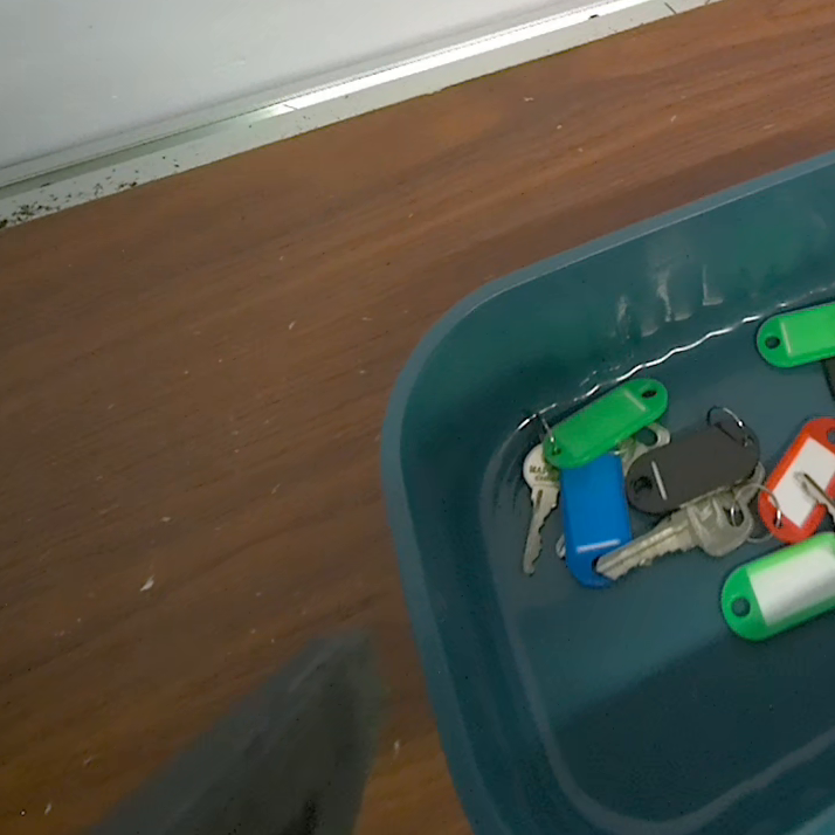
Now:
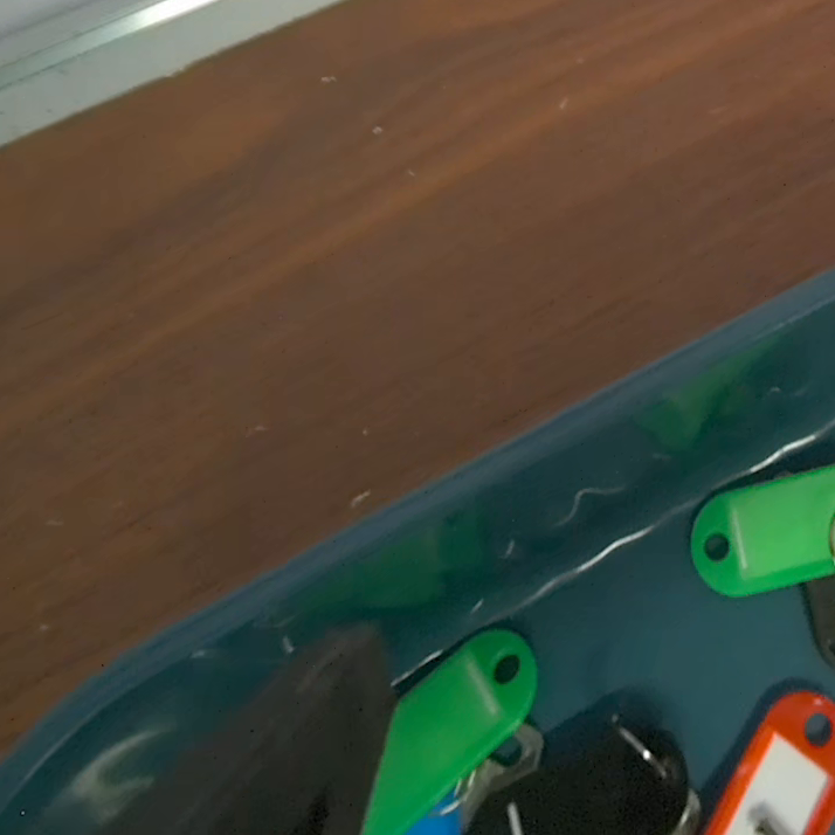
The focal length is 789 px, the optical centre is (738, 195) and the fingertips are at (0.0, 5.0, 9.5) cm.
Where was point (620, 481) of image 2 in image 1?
[716, 295]
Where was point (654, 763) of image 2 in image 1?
[738, 439]
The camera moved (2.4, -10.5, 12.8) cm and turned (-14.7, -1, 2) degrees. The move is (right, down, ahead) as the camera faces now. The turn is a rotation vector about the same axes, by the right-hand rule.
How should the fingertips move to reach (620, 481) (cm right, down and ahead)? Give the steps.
Match in image 1: (716, 295)
Lens distortion: small
Corrected for the turn = (716, 295) rotated by (14.7, 1, -2) degrees = (730, 92)
Shift in y = 92 − 481 = -389 px
Pixels from centre = 92 − 195 = -103 px
Depth = (focal length × move down − pixels from centre × move ahead) / shift = (789 × (-10.5) − (-103) × 12.8) / (-389) = (-8284.5 − (-1318.4)) / (-389) = -6966.1 / (-389) = 17.9 cm
Right of the camera ≈ -2.7 cm
Down from the camera ≈ 6.0 cm
Offset = (right, down, depth) − fingertips = (-2.7, 6.0, 17.9) − (0.0, 5.0, 9.5) = (-2.7, 1.0, 8.4) cm
Between the fingers? no
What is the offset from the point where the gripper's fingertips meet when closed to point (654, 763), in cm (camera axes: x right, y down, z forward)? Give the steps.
Match in image 1: (738, 439)
Lens distortion: small
Corrected for the turn = (738, 439) rotated by (14.7, 1, -2) degrees = (756, 229)
Shift in y = 229 − 763 = -534 px
Pixels from centre = 229 − 195 = 34 px
Depth = (focal length × move down − pixels from centre × move ahead) / shift = (789 × (-10.5) − 34 × 12.8) / (-534) = (-8284.5 − 435.2) / (-534) = -8719.7 / (-534) = 16.3 cm
Right of the camera ≈ -1.7 cm
Down from the camera ≈ 10.9 cm
Offset = (right, down, depth) − fingertips = (-1.7, 10.9, 16.3) − (0.0, 5.0, 9.5) = (-1.7, 5.9, 6.8) cm
Between the fingers? no
